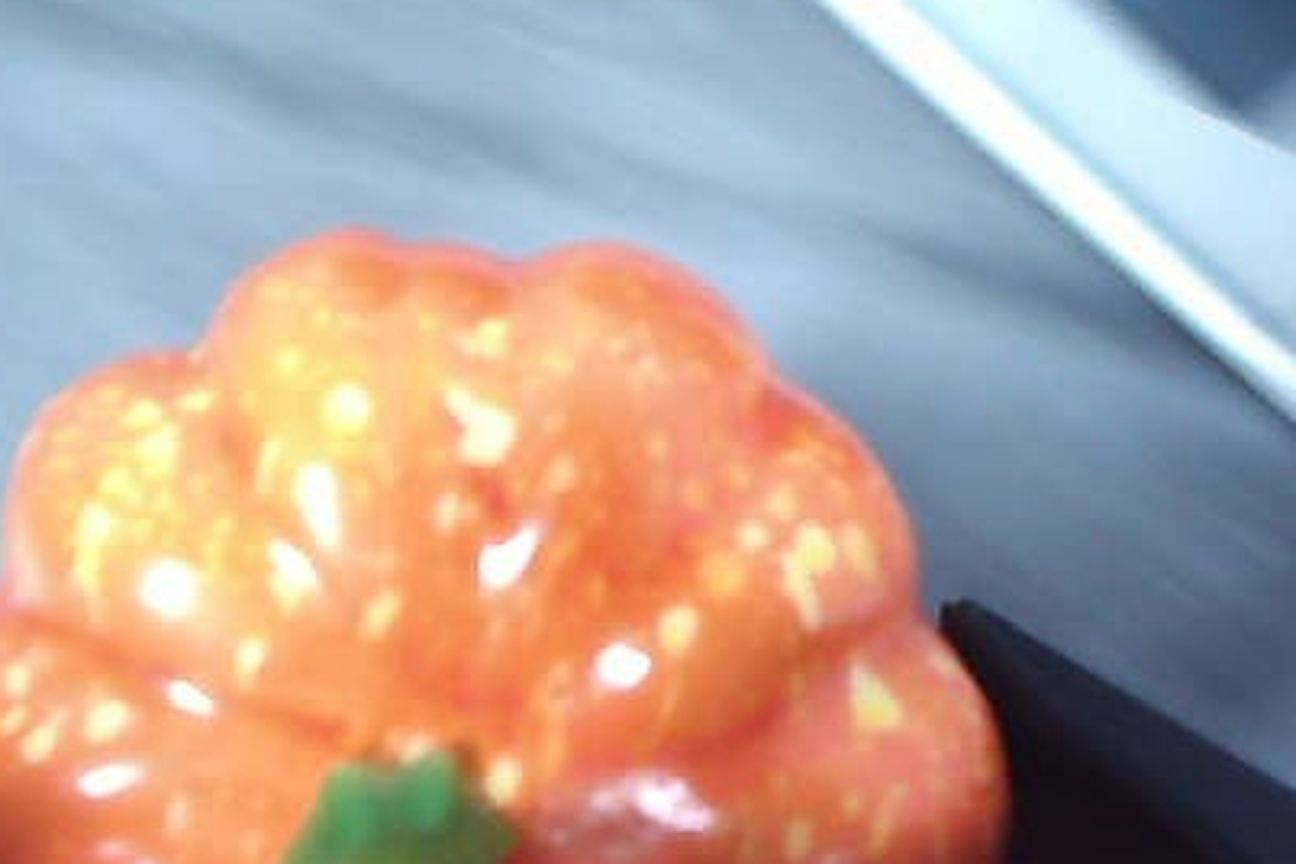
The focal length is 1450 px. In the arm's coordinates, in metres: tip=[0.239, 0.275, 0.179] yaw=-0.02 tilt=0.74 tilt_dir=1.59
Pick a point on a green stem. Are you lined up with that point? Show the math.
Green stem: pixel (407, 862)
Going straight down, the gripper lands at: (456, 657)
Error right in the picture ~ -0.003 m
Error up in the picture ~ -0.016 m
Picture right, in the arm's axes = (cos(yaw), sin(yaw)) = (cos(-0.02), sin(-0.02)) = (1.000, -0.020)
Picture up, in the arm's axes = (-sin(yaw), cos(yaw)) = (0.020, 1.000)
Move = error right * picture right + error up * picture up = -0.003 * (1.000, -0.020) + (-0.016) * (0.020, 1.000) = (-0.003, -0.016) m
New position = tip + move = (0.239, 0.275) + (-0.003, -0.016) = (0.236, 0.259) m
Distance to move = sqrt((-0.003)**2 + (-0.016)**2) = 0.016 m
Lined up (within 0.02 m)? 0.016 < 0.02, so yes
